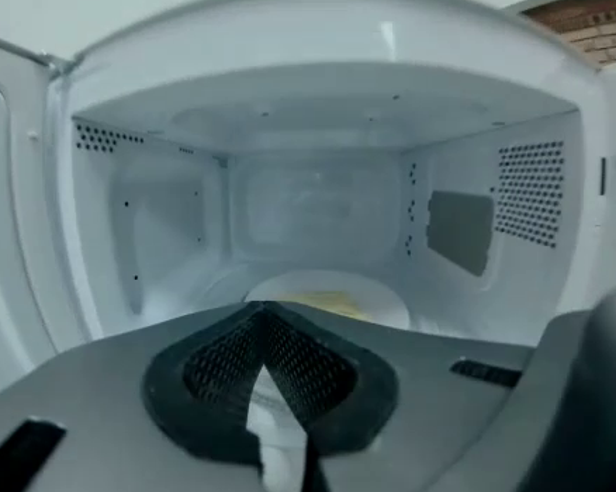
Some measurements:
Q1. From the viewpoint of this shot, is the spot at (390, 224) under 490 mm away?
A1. yes

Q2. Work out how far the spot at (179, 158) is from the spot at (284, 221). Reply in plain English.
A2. The distance separating the spot at (179, 158) and the spot at (284, 221) is roughly 20.9 cm.

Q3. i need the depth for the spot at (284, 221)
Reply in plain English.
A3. The spot at (284, 221) appears at a camera distance of 36.2 cm.

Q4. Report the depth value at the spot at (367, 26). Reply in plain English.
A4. The spot at (367, 26) appears at a camera distance of 5.4 cm.

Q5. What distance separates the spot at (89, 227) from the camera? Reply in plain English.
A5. The distance between the lens and the spot at (89, 227) is 7.9 cm.

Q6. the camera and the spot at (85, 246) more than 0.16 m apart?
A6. no

